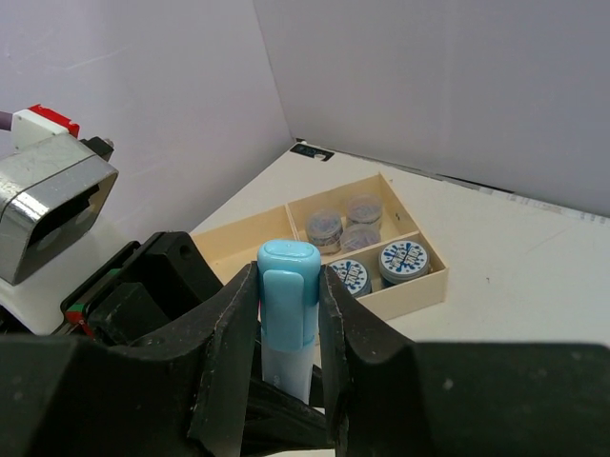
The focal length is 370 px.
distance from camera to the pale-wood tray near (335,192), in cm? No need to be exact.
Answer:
Approx. 61 cm.
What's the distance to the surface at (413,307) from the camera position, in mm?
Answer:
Approx. 498 mm.
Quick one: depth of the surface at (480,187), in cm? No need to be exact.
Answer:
Approx. 65 cm.
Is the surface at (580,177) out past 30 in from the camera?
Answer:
No.
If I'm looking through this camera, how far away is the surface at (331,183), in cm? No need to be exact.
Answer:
Approx. 74 cm.
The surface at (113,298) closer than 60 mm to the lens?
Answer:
No.
